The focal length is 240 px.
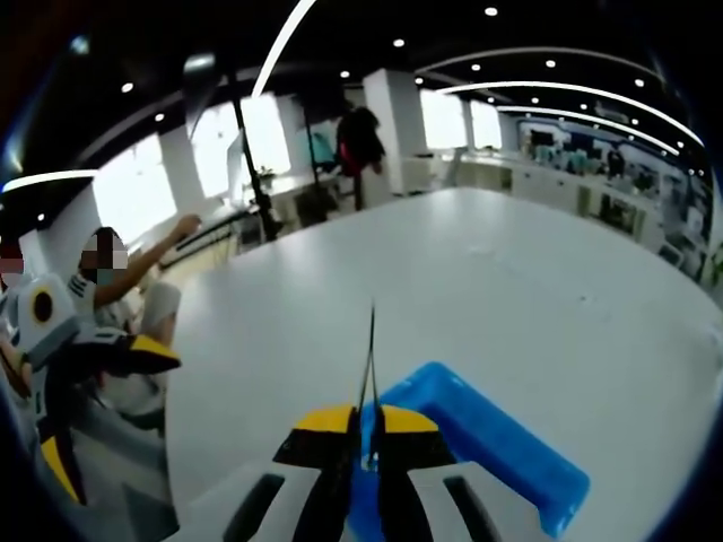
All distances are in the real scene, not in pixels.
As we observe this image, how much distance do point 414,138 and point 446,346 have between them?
3802 millimetres

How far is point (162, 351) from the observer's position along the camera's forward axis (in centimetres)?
13.9

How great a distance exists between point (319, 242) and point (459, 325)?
424 millimetres

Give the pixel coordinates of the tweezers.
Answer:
(369, 357)

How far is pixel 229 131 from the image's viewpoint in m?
2.684

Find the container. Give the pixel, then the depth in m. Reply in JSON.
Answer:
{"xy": [496, 452], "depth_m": 0.136}

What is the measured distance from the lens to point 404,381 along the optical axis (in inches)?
6.90

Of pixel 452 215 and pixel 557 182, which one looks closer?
pixel 452 215

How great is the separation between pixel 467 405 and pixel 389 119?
3.753 meters

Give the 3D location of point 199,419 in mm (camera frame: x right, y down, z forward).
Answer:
(-195, 154, 202)

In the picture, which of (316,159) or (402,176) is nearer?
(316,159)

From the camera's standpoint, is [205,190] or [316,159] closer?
[316,159]

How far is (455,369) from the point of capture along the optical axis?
23.1 centimetres

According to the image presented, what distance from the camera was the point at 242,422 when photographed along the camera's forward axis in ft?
0.664

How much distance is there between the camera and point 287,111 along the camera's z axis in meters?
2.952

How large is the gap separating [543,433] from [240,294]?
519 mm

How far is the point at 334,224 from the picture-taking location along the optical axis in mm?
701

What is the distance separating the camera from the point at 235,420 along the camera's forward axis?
204 millimetres

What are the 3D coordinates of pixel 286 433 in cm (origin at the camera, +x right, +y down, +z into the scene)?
(-7.5, 13.9, 19.3)
